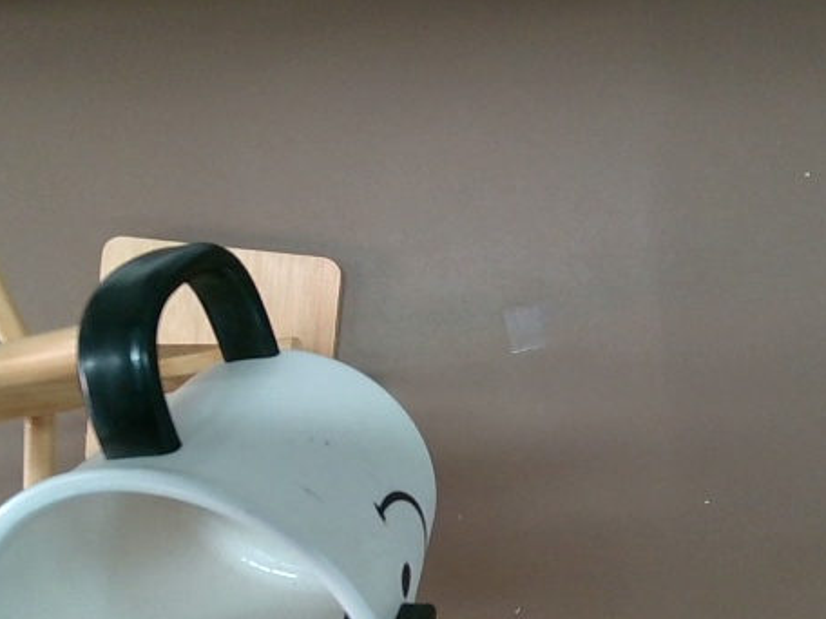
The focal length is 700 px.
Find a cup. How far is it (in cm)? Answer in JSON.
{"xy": [250, 513], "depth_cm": 12.5}
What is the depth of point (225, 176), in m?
0.469
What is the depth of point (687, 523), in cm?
47.5
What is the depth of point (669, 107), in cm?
46.6
